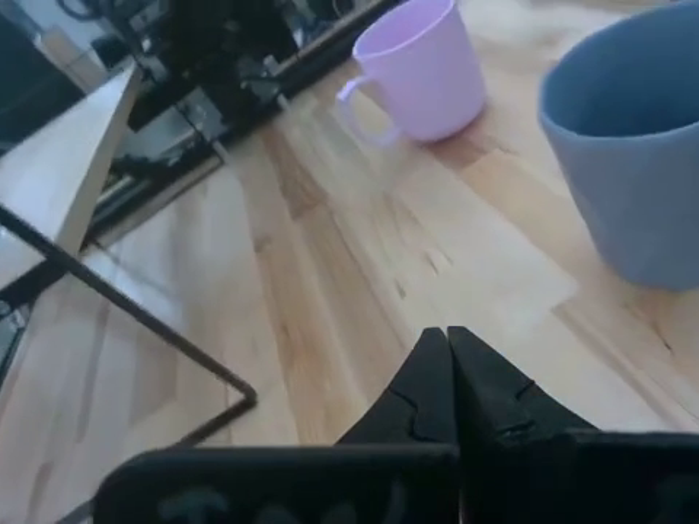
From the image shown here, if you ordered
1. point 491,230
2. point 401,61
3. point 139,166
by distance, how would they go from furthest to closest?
1. point 139,166
2. point 401,61
3. point 491,230

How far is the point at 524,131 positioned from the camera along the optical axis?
343mm

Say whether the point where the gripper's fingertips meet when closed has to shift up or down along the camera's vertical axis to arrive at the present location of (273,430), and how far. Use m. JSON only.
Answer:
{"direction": "down", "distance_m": 0.081}

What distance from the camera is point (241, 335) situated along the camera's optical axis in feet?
1.197

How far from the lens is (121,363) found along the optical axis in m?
0.430

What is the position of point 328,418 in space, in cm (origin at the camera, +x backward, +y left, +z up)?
(-26.8, 1.1, -8.9)

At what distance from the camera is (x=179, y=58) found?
23.78 inches

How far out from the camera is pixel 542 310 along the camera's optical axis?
0.238 meters

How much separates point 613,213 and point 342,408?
0.173 metres

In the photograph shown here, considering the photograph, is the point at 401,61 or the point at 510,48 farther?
the point at 510,48

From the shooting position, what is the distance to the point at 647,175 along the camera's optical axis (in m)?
0.158

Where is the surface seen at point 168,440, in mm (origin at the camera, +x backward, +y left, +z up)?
(-330, 122, -121)

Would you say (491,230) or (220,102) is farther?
(220,102)

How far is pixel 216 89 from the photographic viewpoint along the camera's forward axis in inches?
25.30

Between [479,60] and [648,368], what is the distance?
35.7 cm

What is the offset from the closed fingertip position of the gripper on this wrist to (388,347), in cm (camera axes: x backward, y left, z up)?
(-17.1, -0.3, -3.1)

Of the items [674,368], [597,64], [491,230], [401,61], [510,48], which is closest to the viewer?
[674,368]

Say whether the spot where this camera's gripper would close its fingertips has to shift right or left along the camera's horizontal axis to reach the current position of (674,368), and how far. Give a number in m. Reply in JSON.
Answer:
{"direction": "right", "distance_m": 0.116}

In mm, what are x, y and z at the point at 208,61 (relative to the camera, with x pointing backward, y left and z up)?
(-622, 179, 257)

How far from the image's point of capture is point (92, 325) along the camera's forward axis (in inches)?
20.21

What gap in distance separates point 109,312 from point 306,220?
0.803ft

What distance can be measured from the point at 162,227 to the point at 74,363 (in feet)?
0.606

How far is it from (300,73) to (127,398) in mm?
477

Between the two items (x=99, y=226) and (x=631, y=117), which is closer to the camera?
(x=631, y=117)

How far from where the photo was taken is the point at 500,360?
84mm

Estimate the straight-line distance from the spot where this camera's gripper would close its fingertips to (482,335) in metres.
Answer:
0.151

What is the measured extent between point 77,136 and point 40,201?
4.89 inches
